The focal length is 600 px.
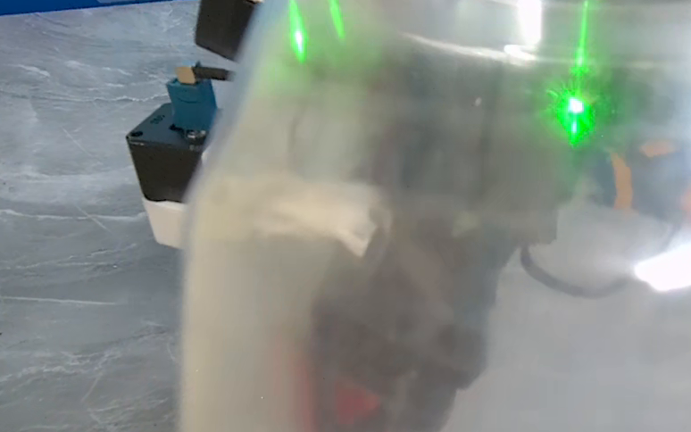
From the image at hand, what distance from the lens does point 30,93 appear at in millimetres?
542

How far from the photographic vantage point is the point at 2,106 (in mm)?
521

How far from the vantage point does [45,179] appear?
461 mm

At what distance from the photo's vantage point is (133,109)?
55.1cm

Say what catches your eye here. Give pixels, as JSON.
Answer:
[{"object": "clear lidless jar", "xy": [534, 279]}]

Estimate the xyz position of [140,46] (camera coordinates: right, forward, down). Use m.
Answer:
(-0.182, 0.641, -0.148)

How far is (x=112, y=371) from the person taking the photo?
1.131ft

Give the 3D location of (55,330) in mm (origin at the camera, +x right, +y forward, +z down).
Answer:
(-146, 362, 58)

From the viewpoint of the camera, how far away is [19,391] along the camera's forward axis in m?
0.330

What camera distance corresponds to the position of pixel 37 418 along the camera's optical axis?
1.048ft

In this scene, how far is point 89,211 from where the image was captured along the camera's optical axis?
443 millimetres
